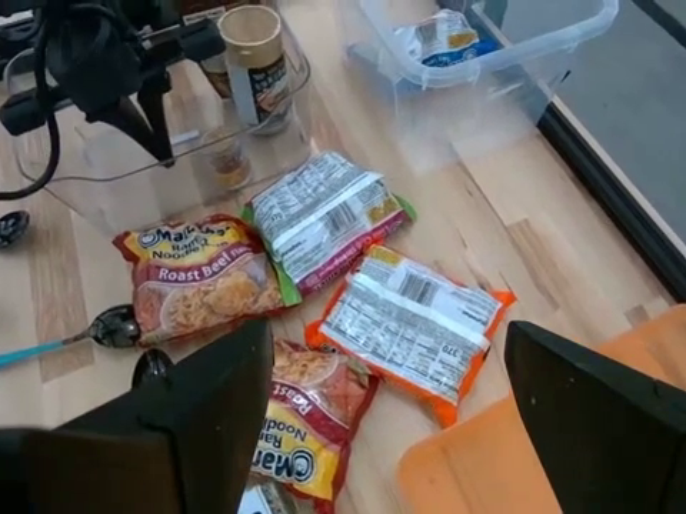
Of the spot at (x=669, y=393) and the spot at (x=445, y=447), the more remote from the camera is the spot at (x=445, y=447).
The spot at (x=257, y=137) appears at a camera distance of 438 mm.
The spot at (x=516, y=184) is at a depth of 468 mm.
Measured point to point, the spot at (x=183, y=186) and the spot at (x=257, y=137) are 84 mm apart.
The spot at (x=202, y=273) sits 385 mm from the camera.
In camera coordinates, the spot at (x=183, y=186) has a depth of 443 mm.
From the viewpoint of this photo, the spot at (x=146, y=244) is 397 mm away.
